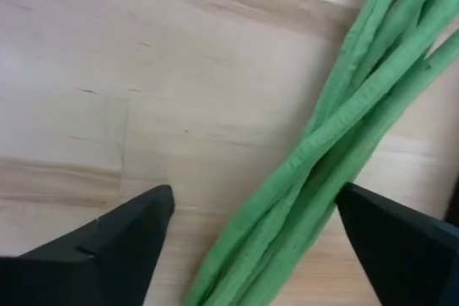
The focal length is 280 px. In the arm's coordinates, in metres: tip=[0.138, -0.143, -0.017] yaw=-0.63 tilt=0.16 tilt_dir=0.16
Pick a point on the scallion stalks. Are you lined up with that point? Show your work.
Scallion stalks: at (330, 161)
Going straight down, the gripper lands at: (260, 201)
Error right in the image ≈ 0.028 m
Error up in the image ≈ 0.014 m
Image right, in the arm's axes = (cos(yaw), sin(yaw)) = (cos(-0.63), sin(-0.63)) = (0.808, -0.589)
Image up, in the arm's axes = (-sin(yaw), cos(yaw)) = (0.589, 0.808)
Move = error right × image right + error up × image up = 0.028 × (0.808, -0.589) + 0.014 × (0.589, 0.808) = (0.031, -0.005) m
New position = tip + move = (0.138, -0.143) + (0.031, -0.005) = (0.169, -0.148) m
Distance to move = √(0.031² + (-0.005)²) = 0.031 m
Lined up (within 0.02 m)? 0.031 ≥ 0.02, so no
